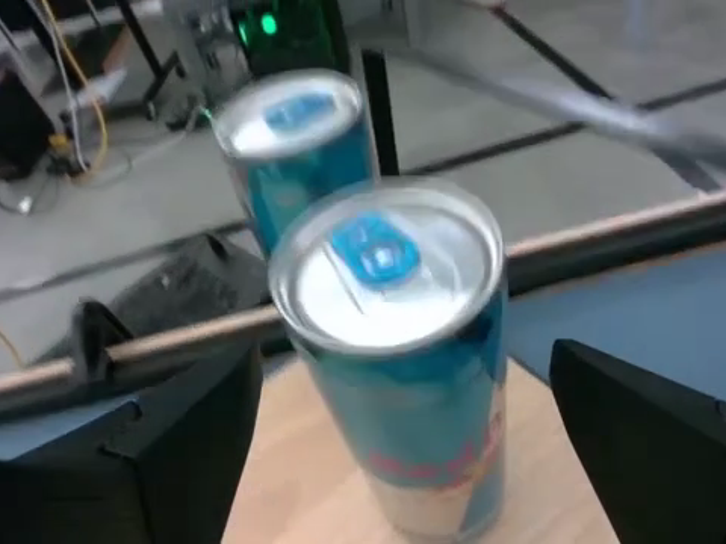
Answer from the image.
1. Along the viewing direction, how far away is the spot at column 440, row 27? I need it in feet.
9.2
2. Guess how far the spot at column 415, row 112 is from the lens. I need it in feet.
7.4
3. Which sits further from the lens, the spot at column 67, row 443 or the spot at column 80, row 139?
spot at column 80, row 139
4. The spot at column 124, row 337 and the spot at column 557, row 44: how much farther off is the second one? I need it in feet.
6.8
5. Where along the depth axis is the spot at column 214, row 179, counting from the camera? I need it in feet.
7.1
